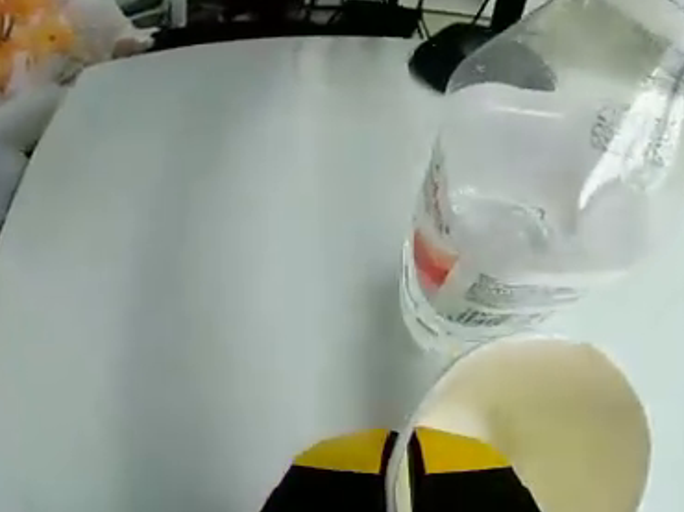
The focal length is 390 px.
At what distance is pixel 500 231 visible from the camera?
69 mm

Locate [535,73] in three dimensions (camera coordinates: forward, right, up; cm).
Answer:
(5.6, 3.3, 3.2)

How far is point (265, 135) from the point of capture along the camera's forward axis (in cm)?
22.9

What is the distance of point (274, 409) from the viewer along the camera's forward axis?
164 mm

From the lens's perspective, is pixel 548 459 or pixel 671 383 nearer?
pixel 548 459

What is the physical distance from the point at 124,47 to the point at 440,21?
55.72 inches

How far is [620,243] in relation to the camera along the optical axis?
0.213 ft

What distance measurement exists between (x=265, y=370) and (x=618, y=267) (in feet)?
0.486

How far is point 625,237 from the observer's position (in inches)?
2.52

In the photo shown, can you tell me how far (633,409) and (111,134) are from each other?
0.327 m

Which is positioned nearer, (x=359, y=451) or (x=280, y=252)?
(x=359, y=451)

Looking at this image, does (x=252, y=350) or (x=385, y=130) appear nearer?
(x=252, y=350)

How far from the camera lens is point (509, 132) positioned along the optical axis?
0.063m

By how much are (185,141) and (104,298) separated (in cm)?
11.0

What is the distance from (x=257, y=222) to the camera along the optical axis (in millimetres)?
203

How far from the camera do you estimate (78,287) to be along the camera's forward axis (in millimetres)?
190

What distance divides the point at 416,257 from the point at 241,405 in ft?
0.358

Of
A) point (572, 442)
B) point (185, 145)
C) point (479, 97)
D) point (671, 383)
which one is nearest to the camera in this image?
point (479, 97)

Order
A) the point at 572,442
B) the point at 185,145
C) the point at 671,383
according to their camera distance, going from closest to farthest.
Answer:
the point at 572,442 < the point at 671,383 < the point at 185,145

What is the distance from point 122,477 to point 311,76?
0.883 ft

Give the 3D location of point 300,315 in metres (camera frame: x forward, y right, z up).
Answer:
(0.182, -0.020, -0.028)

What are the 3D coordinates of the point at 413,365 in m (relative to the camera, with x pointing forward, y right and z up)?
(0.171, 0.032, -0.050)

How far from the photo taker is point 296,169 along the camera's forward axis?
21.7 cm
